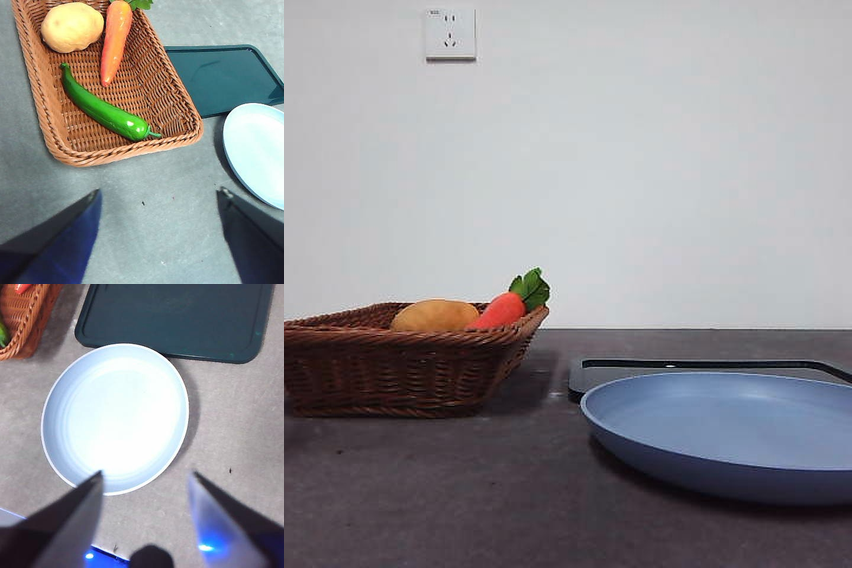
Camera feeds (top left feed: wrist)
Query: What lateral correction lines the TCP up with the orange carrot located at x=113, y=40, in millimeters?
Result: left by 70 mm
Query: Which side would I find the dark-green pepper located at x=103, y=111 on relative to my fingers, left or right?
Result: left
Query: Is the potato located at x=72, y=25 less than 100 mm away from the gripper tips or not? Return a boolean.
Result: false
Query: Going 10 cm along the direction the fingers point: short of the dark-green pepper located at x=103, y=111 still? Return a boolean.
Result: true
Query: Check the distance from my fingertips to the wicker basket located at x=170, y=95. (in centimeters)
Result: 26.9 cm
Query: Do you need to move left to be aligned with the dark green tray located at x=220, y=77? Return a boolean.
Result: false
